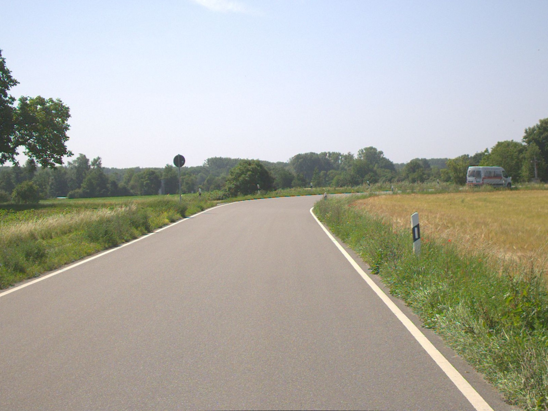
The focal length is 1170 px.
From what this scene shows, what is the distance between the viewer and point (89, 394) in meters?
8.69

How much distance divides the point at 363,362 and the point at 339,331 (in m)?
2.36

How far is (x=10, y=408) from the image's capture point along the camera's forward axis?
27.0 feet

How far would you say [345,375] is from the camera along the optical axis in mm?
9572

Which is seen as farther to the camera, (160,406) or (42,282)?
(42,282)

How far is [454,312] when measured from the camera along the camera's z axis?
12302mm

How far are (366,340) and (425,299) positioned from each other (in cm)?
273

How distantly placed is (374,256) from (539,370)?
15674 mm

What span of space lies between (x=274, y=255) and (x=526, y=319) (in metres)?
15.6

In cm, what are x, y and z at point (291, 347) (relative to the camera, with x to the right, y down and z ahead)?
(17, 134, 1112)

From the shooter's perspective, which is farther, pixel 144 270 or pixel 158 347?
pixel 144 270

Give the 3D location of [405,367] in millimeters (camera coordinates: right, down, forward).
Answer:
(1120, 1367, 9972)

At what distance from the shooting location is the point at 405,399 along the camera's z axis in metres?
8.46

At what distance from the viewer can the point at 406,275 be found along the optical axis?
15741 mm

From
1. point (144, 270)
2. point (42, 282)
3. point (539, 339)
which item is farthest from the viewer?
point (144, 270)

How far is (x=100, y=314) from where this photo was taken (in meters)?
14.1

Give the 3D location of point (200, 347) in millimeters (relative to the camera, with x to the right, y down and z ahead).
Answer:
(-697, 1329, 11087)

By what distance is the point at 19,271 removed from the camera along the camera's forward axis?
63.5 feet

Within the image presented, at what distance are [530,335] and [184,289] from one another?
8.80m

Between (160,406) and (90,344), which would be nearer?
(160,406)

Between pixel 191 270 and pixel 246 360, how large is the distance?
1081 centimetres

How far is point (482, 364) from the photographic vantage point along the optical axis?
9.85 meters

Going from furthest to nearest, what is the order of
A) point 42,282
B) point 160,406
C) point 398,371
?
1. point 42,282
2. point 398,371
3. point 160,406
